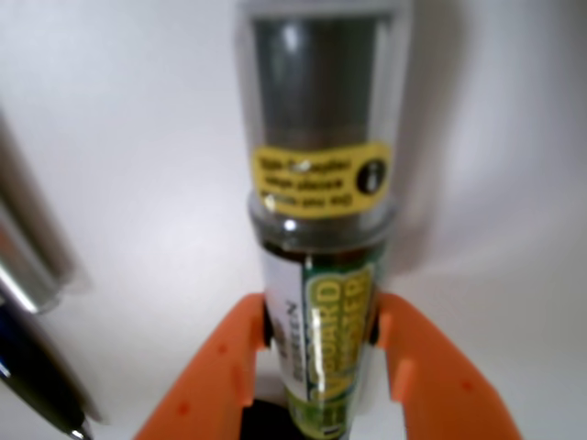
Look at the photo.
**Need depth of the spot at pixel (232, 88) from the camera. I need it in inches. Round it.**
approx. 2 in

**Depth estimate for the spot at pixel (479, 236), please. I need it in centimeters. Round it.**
approx. 7 cm

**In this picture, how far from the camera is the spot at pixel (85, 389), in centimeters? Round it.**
approx. 10 cm

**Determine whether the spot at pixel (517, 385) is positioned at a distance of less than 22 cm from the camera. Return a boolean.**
true

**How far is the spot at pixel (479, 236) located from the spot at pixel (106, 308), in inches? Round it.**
approx. 4 in

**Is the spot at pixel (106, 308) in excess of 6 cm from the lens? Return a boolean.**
true

